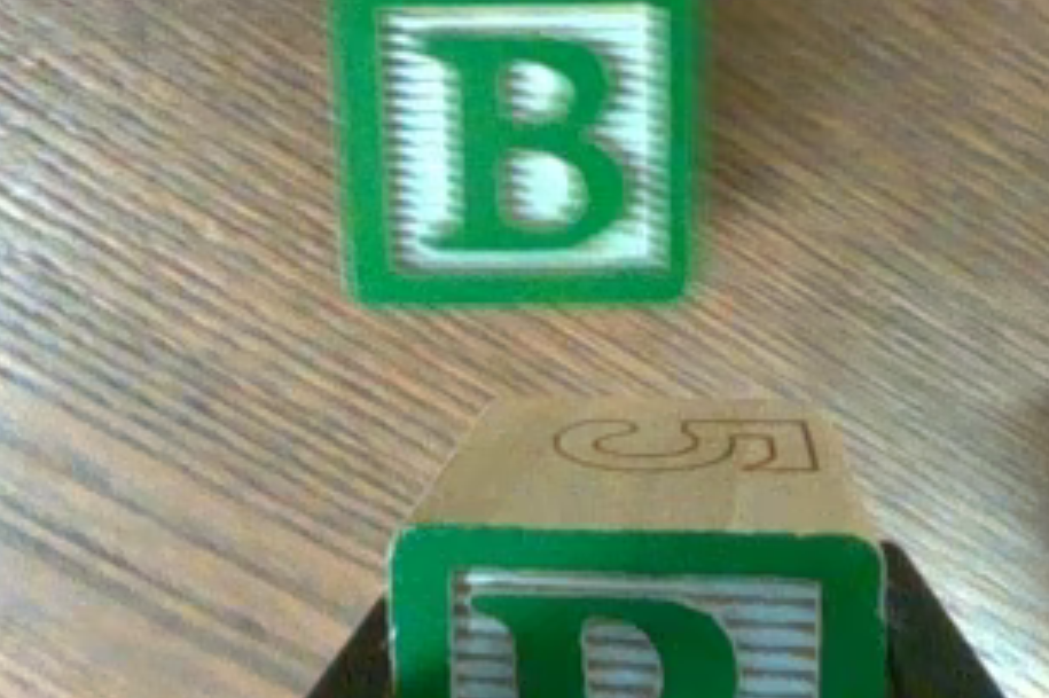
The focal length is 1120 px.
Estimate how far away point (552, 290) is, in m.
0.097
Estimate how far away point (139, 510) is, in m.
0.135
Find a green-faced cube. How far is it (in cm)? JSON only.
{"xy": [521, 49], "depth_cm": 9.3}
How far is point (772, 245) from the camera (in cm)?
12.7
